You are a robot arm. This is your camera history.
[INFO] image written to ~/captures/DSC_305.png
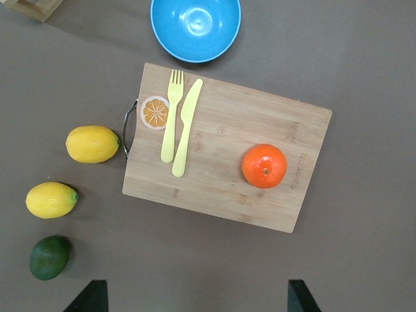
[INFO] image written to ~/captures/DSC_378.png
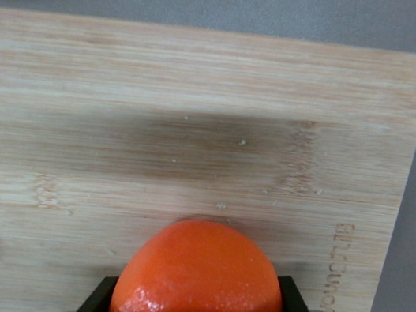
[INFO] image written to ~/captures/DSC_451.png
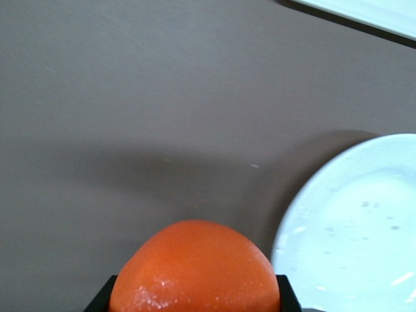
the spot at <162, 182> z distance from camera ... 25.4 centimetres
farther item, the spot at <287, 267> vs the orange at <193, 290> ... The spot at <287, 267>
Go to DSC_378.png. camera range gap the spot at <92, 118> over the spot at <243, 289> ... 3.2 centimetres
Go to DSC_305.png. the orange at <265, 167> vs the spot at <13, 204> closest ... The orange at <265, 167>
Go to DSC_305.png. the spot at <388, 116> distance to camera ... 53.2 centimetres
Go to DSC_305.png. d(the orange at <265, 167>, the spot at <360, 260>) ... 30.6 centimetres
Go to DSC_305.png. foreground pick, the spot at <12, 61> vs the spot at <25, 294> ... The spot at <12, 61>
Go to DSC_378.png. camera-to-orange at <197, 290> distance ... 10.9 centimetres
